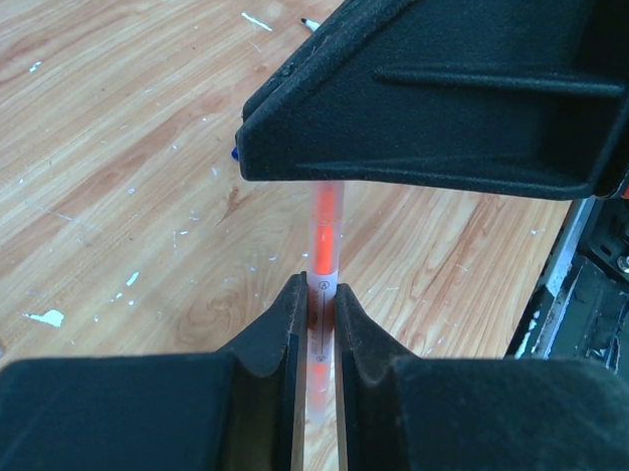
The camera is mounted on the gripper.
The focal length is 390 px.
distance from pixel (x=528, y=223) to pixel (x=423, y=93) (inches)	10.6
sensor-to-pixel (x=423, y=93) distance (inches)	3.3
pixel (x=522, y=153)–pixel (x=596, y=53) distance (inches)	0.9
